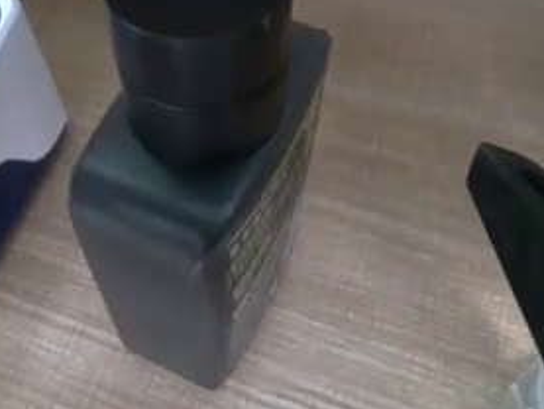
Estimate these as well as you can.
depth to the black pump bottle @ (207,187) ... 11.7 centimeters
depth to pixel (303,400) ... 20.0 centimeters
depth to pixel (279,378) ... 20.3 centimeters
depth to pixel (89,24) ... 27.5 centimeters
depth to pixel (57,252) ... 21.7 centimeters
